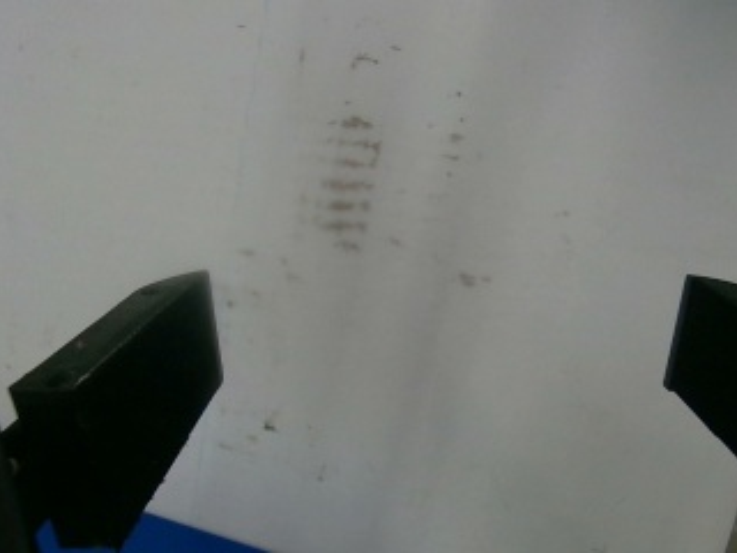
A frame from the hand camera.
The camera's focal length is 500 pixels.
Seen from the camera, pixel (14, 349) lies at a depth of 33.1 centimetres.
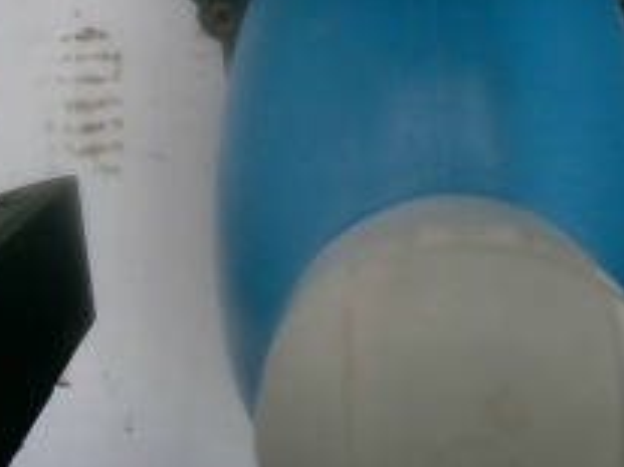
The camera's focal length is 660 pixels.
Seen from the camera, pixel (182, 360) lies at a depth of 34.2 centimetres.
